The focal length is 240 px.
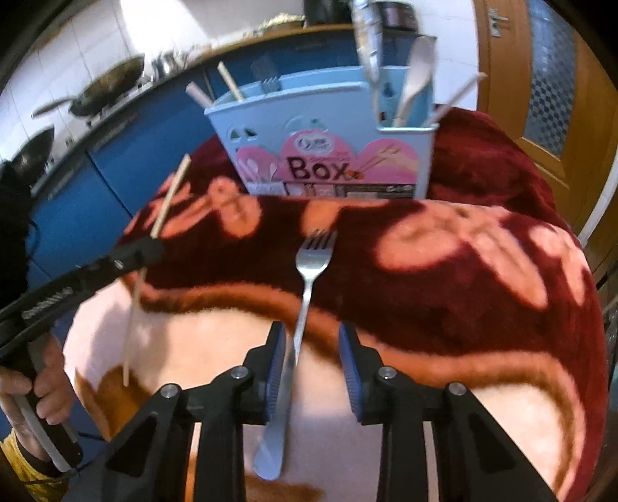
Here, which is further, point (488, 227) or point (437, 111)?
point (488, 227)

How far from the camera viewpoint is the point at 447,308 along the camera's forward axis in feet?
0.412

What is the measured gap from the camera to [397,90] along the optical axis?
0.154 m

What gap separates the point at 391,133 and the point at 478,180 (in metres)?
0.136

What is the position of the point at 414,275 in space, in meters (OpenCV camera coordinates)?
(0.068, 0.005, 0.144)

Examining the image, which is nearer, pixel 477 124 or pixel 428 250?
pixel 428 250

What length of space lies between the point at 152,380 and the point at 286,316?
11.9cm

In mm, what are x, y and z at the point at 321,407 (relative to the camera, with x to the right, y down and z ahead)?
(6, 74, 110)

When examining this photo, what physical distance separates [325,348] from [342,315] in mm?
22

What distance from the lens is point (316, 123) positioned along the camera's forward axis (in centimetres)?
14.9

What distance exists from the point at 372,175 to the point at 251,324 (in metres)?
0.148

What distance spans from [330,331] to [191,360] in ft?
0.322

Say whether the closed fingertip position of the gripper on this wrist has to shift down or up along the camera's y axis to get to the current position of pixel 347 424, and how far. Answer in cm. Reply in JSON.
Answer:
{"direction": "down", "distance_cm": 4.4}

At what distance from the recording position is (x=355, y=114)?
136 millimetres

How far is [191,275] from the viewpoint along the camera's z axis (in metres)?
0.188

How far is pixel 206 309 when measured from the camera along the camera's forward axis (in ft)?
0.540

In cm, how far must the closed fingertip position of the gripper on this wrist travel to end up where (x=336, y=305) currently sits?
2.5

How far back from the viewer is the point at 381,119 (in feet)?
0.605

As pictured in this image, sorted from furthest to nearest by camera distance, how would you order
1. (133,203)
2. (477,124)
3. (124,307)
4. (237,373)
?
1. (133,203)
2. (477,124)
3. (124,307)
4. (237,373)

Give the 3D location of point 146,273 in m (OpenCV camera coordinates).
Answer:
(-0.172, 0.005, 0.207)

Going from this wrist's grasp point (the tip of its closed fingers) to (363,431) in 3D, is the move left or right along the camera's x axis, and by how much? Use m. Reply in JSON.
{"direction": "right", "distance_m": 0.026}

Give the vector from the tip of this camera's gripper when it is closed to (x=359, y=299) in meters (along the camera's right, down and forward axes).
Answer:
(0.030, -0.017, 0.013)

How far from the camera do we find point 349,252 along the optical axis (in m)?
0.166

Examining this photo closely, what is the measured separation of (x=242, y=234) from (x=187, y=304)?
7.6 cm

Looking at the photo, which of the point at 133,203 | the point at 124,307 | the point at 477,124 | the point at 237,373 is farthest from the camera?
the point at 133,203

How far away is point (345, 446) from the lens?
0.310ft
